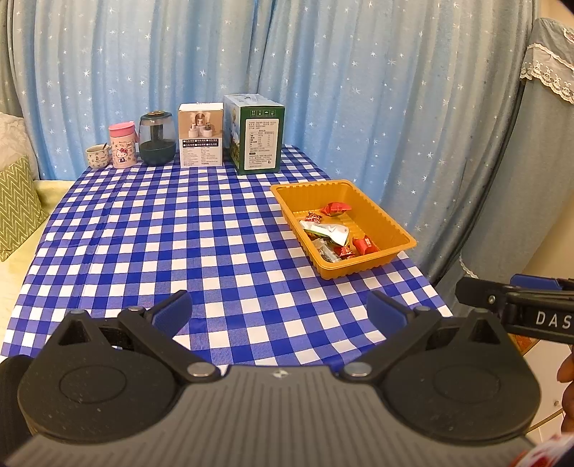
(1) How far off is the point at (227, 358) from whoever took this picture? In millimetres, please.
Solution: About 322 millimetres from the camera.
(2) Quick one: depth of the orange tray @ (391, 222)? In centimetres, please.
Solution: Roughly 51.4 centimetres.
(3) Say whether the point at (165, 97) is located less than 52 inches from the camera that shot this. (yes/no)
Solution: Yes.
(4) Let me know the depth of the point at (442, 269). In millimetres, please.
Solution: I'd say 1372 millimetres.
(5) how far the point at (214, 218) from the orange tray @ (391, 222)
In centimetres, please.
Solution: roughly 37.6 centimetres
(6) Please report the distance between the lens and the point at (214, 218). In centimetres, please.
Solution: I'd estimate 57.5 centimetres.
